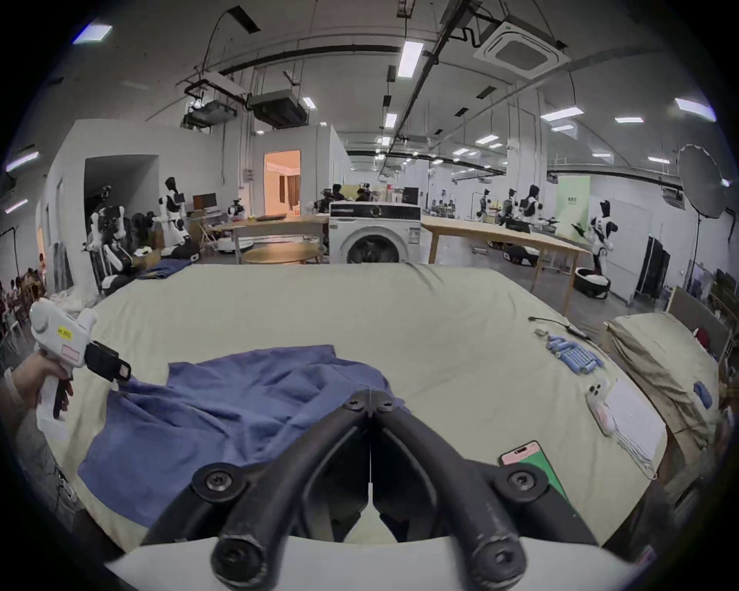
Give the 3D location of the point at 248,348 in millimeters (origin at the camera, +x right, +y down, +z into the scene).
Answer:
(-262, 114, 418)

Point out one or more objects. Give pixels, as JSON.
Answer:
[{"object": "white sheet", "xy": [635, 424]}]

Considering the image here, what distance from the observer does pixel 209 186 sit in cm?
427.2

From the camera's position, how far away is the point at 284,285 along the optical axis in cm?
75.2

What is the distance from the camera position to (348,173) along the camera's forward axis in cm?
698.3

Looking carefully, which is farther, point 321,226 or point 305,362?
point 321,226

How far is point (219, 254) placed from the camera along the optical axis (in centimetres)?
346.5

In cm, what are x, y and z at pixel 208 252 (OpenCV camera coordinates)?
(-326.5, -87.3, 359.3)

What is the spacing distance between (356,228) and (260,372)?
3.756 feet

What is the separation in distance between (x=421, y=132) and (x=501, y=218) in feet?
15.641

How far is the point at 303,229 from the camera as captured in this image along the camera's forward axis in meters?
1.449

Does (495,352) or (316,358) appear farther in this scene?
(495,352)

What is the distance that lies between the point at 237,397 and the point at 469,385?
400 mm

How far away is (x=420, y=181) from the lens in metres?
6.757

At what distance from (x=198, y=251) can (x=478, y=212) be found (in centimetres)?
696.9

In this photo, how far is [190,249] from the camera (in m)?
2.805

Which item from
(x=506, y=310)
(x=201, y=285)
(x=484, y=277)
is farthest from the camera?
(x=484, y=277)

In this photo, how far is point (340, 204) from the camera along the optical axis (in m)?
1.278
